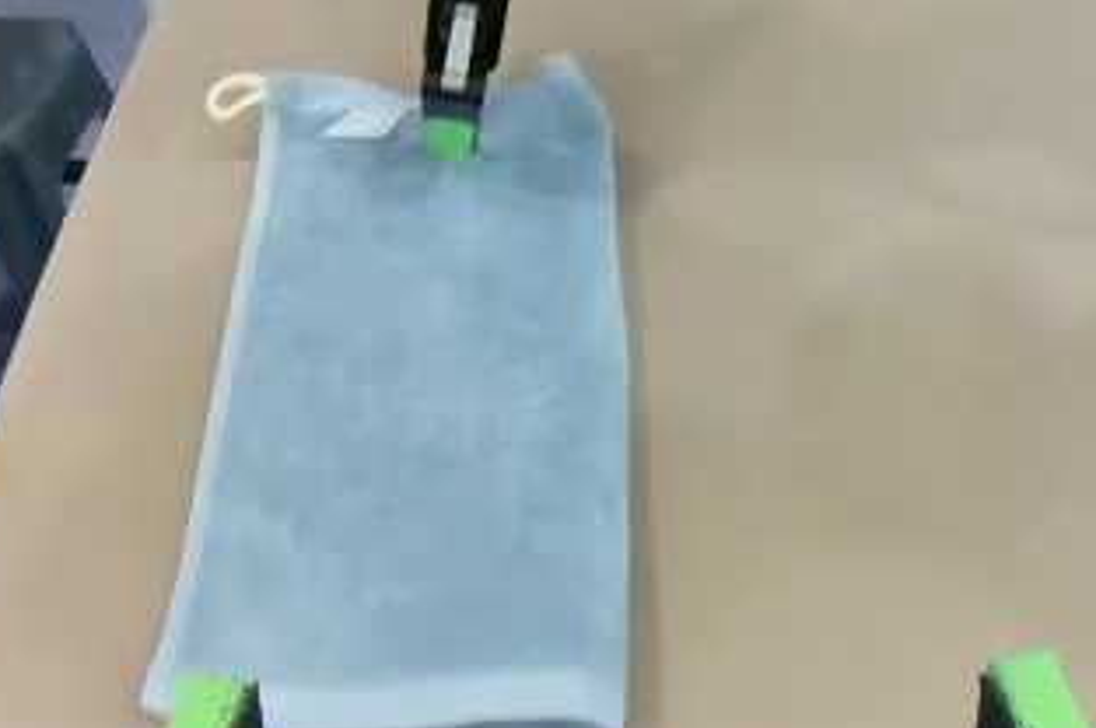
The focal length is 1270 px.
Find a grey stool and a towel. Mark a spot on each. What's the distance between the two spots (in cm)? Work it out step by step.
Grey stool: at (29, 85), depth ~ 133.6 cm
Towel: at (407, 530), depth ~ 49.2 cm
Difference in the image plane ~ 70.2 cm
Depth difference = 133.6 - 49.2 = 84.4 cm
Distance = sqrt(difference in the image plane**2 + depth difference**2) = sqrt(70.2**2 + 84.4**2) = 109.8 cm
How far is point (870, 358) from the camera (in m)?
0.551
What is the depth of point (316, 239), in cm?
58.6
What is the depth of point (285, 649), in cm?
45.8
